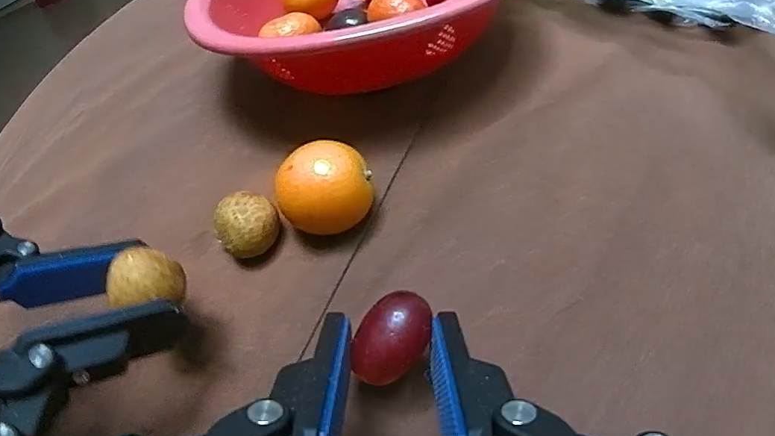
- object width the dark red plum (millimeters): 18
- nearest to cam (the brown desk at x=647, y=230|the red plastic basket): brown desk
